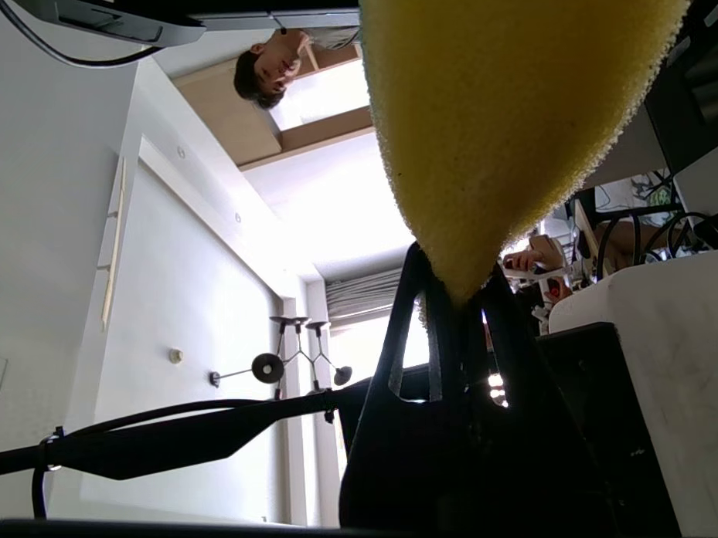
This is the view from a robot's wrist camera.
what is distance of pixel 27,86 to the camera
1. 2.12 m
2. 1.20 m
1.
Along the viewing direction, how far away is pixel 689,278?
1. 0.23 m
2. 0.38 m
1.
Please give distance of pixel 689,278 from pixel 250,225.
1. 8.52 m
2. 0.84 m
3. 1.82 m
4. 3.94 m
4.
From the camera's viewpoint, is pixel 64,262 closer in than pixel 201,356?
1. Yes
2. No
1.
Say the depth of pixel 5,87.
1. 1.25 m
2. 2.02 m
2.
